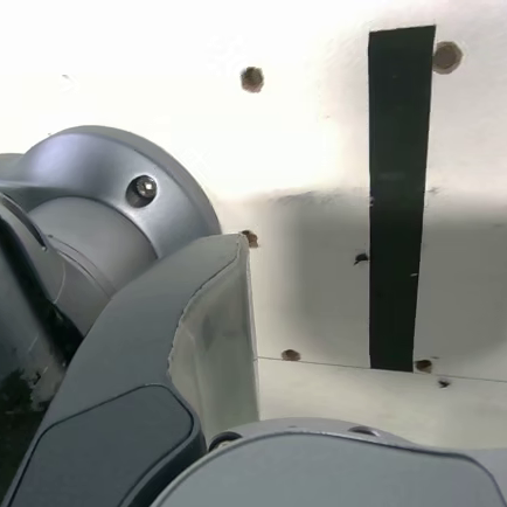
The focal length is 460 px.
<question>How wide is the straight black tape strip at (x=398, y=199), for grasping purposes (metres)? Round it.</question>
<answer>0.02 m.</answer>
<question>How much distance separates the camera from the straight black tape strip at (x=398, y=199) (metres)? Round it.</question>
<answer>0.17 m.</answer>
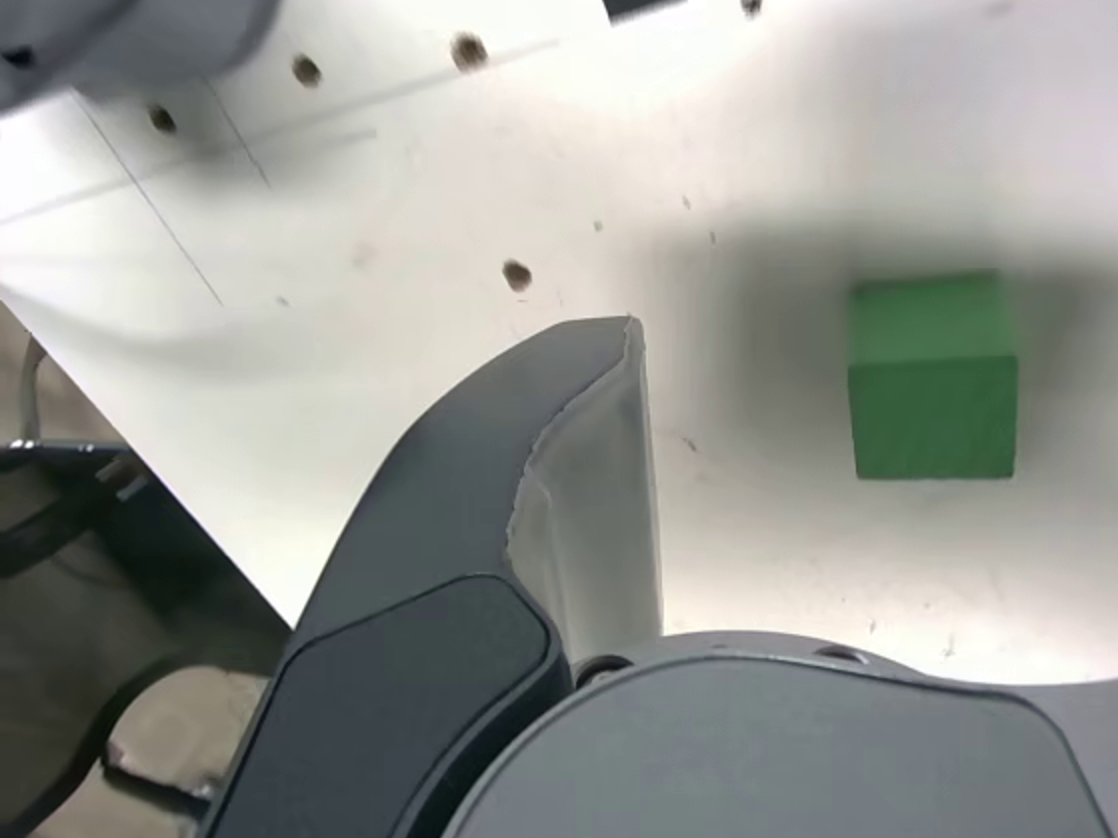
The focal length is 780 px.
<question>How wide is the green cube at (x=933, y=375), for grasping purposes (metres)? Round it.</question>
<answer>0.04 m.</answer>
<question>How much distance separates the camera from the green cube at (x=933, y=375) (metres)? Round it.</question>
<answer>0.18 m.</answer>
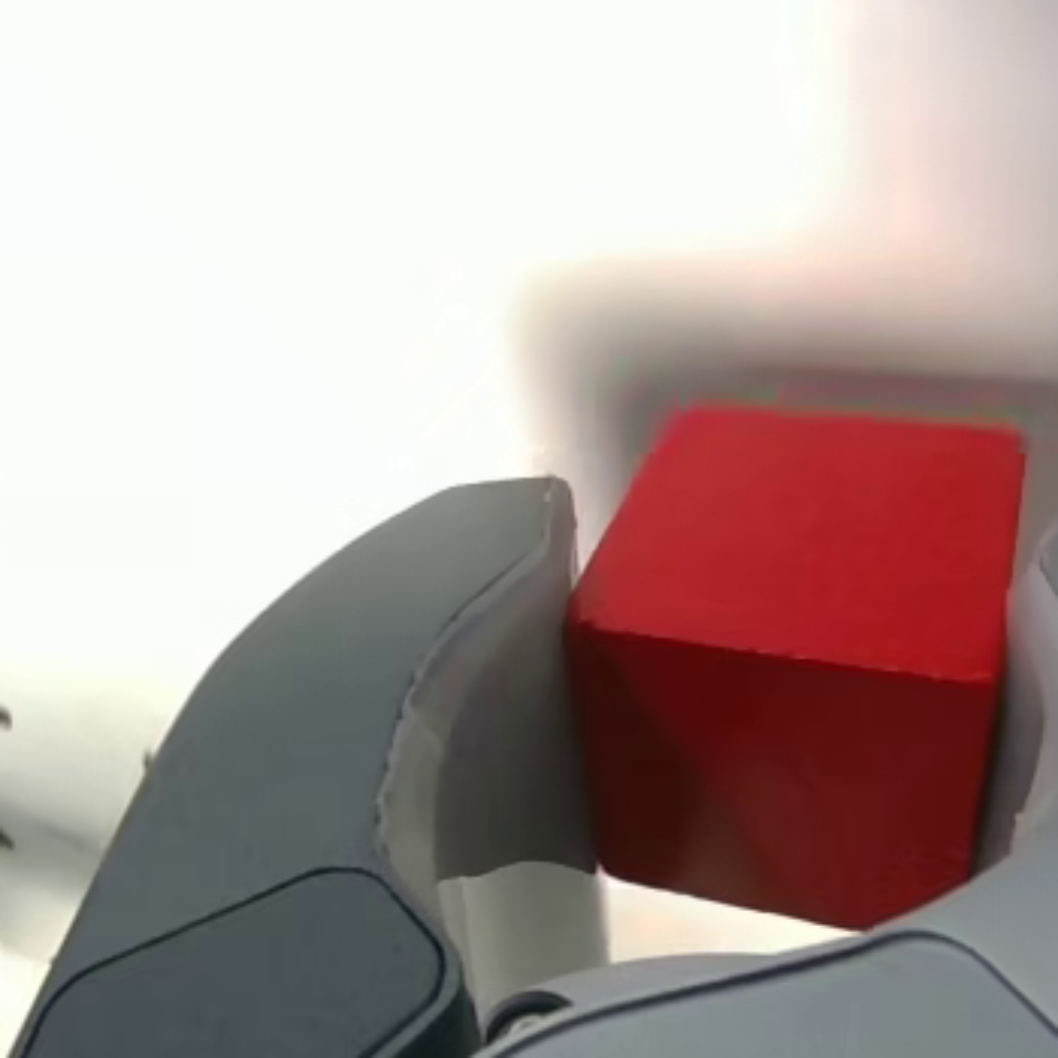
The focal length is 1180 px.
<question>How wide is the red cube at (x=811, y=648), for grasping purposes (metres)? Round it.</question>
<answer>0.04 m.</answer>
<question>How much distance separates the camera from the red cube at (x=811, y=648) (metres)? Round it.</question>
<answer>0.10 m.</answer>
